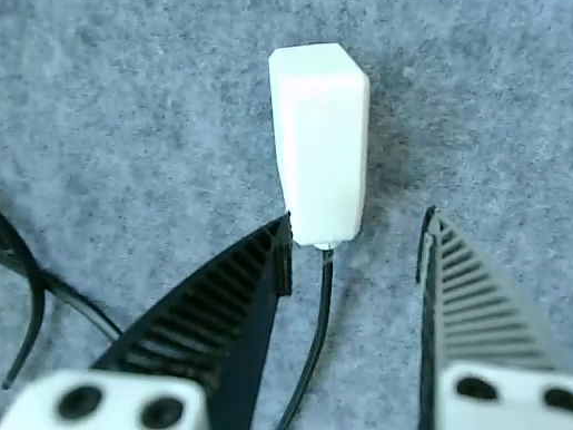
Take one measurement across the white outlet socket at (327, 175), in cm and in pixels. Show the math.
Real size ≈ 5.5 cm
Edges: (316, 43), (333, 247)
Size in pixels = √((333 - 316)² + (247 - 43)²) = 205 px
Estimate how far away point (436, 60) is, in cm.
14.0
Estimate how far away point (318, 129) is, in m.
0.12
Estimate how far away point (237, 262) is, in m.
0.11
